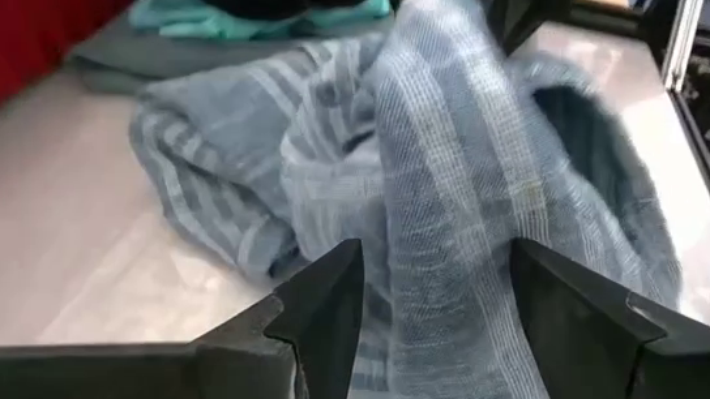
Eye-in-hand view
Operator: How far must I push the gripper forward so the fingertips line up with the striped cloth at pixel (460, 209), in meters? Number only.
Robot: 0.005
